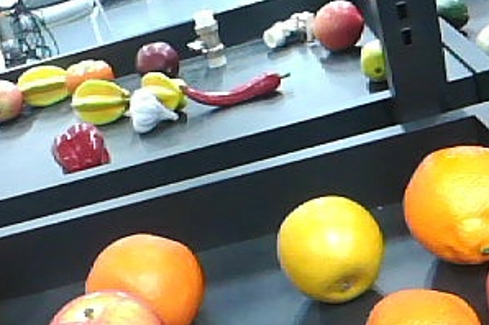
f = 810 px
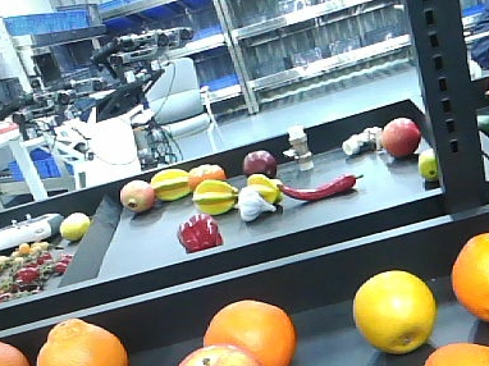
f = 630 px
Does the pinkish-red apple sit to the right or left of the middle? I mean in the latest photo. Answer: right
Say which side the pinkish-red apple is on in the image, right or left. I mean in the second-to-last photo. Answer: right
